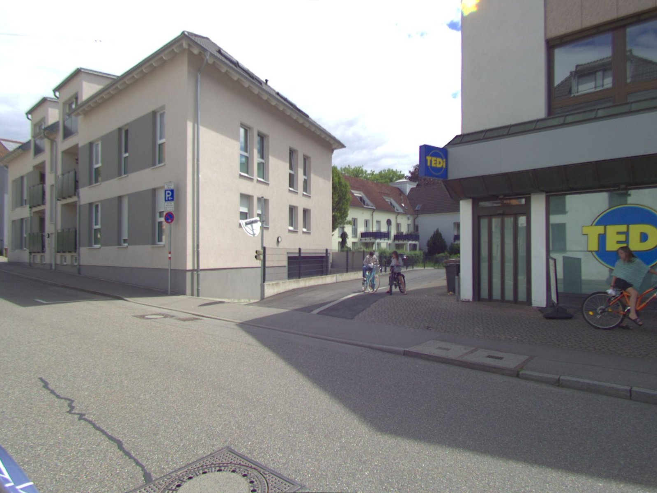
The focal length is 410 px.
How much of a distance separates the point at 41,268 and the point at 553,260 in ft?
90.5

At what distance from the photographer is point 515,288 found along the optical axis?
9798mm

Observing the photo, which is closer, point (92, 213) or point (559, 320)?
point (559, 320)

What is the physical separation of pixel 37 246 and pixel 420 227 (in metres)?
45.5

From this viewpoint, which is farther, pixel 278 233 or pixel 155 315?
pixel 278 233

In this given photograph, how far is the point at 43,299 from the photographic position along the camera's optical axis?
12.9m

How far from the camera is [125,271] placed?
16.9 metres

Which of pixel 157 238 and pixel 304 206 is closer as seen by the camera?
pixel 157 238

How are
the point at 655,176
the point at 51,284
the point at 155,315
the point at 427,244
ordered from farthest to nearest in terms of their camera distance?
1. the point at 427,244
2. the point at 51,284
3. the point at 155,315
4. the point at 655,176

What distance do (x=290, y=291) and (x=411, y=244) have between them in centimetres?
4182

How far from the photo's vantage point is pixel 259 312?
10215 millimetres

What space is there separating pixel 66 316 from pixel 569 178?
447 inches

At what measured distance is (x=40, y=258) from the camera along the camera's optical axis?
2491 cm

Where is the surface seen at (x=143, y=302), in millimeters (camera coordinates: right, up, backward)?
(-5607, -1670, -12292)

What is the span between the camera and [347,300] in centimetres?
1132

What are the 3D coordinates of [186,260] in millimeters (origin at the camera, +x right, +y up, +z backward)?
(-4836, -453, -13772)

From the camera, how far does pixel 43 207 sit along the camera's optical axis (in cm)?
2453

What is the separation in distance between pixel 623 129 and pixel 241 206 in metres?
13.1

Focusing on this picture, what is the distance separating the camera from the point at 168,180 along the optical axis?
14.2 metres

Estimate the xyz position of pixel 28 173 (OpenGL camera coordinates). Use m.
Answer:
(-20.14, 4.75, -26.87)

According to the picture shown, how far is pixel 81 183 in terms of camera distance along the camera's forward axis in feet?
66.5

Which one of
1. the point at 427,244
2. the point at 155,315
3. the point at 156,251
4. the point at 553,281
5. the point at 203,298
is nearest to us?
the point at 553,281

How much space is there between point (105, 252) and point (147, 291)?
16.9 feet
